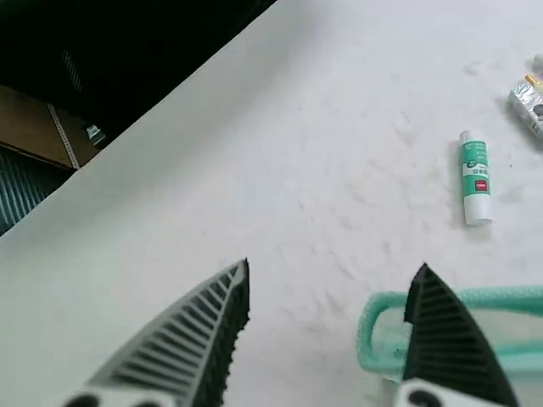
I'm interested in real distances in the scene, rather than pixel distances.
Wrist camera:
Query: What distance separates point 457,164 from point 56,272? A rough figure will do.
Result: That's roughly 18 inches.
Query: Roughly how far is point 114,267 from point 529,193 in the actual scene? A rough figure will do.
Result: They're about 16 inches apart.
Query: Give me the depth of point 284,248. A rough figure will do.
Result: I'd estimate 15 inches.
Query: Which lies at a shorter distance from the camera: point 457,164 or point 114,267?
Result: Point 457,164, I think.
